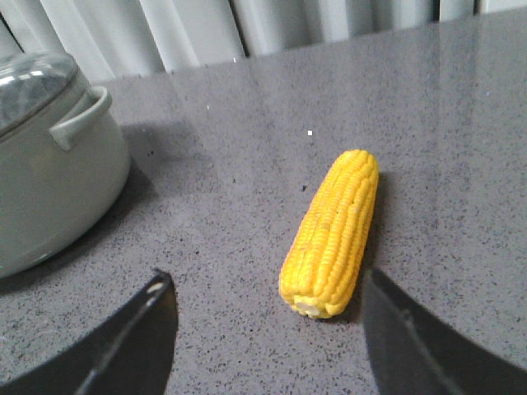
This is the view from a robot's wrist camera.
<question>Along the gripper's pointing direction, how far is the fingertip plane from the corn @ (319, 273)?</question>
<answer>12.8 centimetres</answer>
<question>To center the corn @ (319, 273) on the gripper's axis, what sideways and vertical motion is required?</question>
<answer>right: 3.5 centimetres; down: 7.3 centimetres</answer>
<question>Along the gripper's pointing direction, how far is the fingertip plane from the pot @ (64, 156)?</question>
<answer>25.7 centimetres</answer>
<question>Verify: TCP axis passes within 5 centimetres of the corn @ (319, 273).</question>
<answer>no</answer>
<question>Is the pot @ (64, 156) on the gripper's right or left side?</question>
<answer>left</answer>
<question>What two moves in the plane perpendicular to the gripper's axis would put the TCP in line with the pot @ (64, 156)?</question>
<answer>left: 17.9 centimetres; down: 3.0 centimetres</answer>
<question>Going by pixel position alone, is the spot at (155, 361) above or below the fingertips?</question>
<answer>below</answer>
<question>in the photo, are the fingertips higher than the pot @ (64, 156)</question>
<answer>no</answer>
